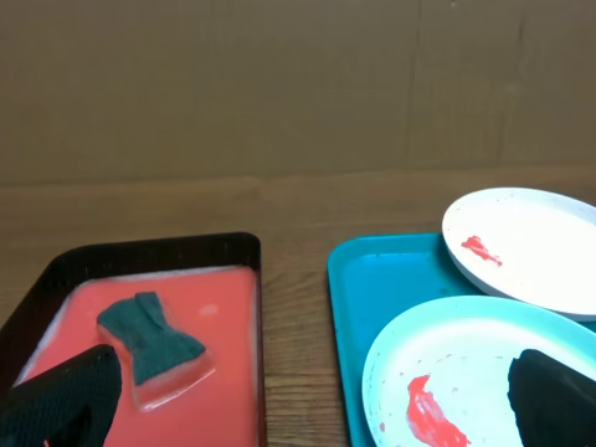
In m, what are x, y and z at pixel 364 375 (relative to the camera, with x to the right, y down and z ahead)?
(0.045, 0.102, 0.267)

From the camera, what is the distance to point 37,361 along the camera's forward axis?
311 millimetres

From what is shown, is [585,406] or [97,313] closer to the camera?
[585,406]

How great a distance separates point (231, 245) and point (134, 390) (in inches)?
6.15

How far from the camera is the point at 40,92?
587 mm

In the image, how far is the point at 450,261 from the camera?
40.0cm

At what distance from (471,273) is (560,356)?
0.301ft

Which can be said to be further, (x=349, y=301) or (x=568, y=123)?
(x=568, y=123)

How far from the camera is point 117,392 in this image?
0.097 m

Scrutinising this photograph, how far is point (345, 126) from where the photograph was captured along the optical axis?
600 millimetres

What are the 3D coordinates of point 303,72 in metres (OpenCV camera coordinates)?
(0.008, -0.212, 0.566)

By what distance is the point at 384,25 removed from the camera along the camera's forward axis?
535 millimetres

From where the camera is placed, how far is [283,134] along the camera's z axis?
0.608 metres

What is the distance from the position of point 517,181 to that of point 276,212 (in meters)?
0.345

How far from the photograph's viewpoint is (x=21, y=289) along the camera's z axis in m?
0.408

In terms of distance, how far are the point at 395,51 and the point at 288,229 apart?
11.51 inches

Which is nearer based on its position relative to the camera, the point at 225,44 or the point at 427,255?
the point at 427,255

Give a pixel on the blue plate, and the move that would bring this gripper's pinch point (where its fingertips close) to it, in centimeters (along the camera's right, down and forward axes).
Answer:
(477, 361), offset (12.9, 6.9, 19.6)
